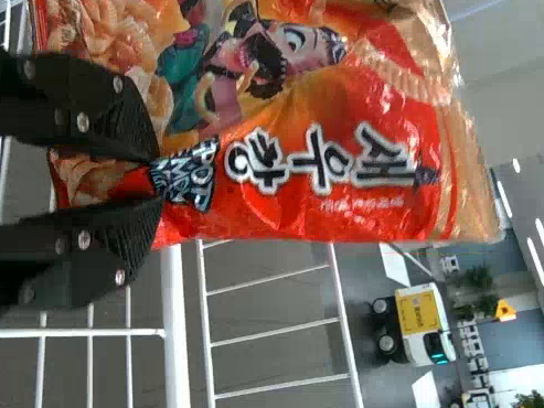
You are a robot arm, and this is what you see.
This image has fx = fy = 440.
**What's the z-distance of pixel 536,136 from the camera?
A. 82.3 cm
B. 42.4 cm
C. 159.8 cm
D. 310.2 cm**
C.

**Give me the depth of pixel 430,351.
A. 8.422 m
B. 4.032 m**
B.

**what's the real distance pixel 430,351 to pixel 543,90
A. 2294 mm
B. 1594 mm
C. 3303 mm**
C.

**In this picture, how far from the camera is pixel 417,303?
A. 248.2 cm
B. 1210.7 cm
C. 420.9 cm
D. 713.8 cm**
C.

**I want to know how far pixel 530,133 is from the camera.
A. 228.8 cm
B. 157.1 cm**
B.

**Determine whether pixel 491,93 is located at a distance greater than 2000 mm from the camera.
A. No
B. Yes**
A.

